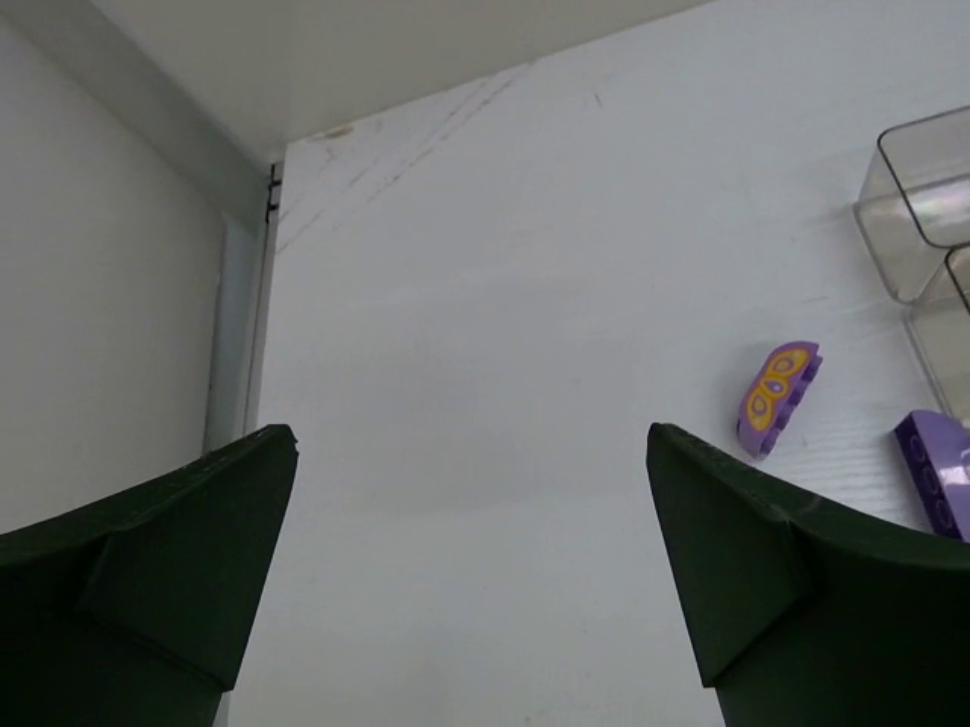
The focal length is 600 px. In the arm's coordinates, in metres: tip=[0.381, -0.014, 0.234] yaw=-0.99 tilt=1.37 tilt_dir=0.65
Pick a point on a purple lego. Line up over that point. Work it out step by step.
Purple lego: at (790, 370)
Going straight down, the gripper lands at: (604, 564)
Gap right in the image: about 0.111 m
Gap up in the image: about 0.086 m
Image right, in the arm's axes = (cos(yaw), sin(yaw)) = (cos(-0.99), sin(-0.99)) = (0.549, -0.836)
Image up, in the arm's axes = (-sin(yaw), cos(yaw)) = (0.836, 0.549)
Move = gap right * image right + gap up * image up = 0.111 * (0.549, -0.836) + 0.086 * (0.836, 0.549) = (0.133, -0.046) m
Goal = tip + move = (0.381, -0.014) + (0.133, -0.046) = (0.514, -0.060) m
Distance to move = sqrt(0.133^2 + (-0.046)^2) = 0.141 m
Already lined up (within 0.02 m)? 0.141 >= 0.02, so no
